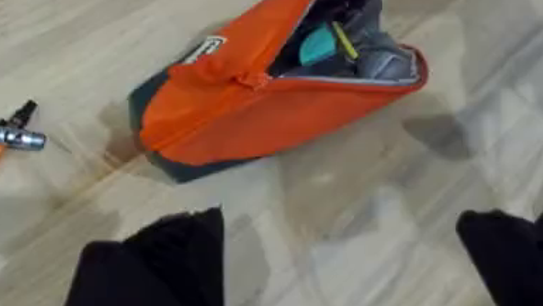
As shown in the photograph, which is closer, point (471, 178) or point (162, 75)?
point (162, 75)

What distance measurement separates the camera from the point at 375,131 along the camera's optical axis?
1.575ft

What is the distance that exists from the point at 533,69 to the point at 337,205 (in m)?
0.318

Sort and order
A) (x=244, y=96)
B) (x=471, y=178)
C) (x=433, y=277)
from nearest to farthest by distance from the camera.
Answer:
(x=244, y=96)
(x=433, y=277)
(x=471, y=178)

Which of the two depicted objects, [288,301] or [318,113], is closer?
[318,113]

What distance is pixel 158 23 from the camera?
390 mm

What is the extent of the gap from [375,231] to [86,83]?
10.76 inches

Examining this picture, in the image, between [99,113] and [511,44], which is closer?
[99,113]

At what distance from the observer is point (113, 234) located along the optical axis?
0.345m

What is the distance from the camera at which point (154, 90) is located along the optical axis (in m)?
0.375

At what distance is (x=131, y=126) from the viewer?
14.38 inches

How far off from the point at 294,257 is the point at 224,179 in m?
0.086

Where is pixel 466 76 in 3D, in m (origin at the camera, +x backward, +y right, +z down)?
(-0.552, 0.198, -0.077)

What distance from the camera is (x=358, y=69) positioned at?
433 millimetres

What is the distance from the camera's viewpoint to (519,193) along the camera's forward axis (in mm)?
566

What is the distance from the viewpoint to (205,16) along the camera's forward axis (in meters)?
0.411

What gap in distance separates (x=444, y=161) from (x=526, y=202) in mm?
123

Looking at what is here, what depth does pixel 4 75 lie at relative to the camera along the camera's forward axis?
0.328m

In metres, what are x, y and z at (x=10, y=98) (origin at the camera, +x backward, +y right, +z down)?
(-0.327, -0.172, -0.036)

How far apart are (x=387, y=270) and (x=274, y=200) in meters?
0.128

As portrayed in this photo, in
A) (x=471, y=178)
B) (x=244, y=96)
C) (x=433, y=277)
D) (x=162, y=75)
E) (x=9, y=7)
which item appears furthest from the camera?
(x=471, y=178)

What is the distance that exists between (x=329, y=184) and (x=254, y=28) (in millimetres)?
164

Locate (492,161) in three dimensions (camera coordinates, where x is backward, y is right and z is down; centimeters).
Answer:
(-55.3, 22.7, 1.0)
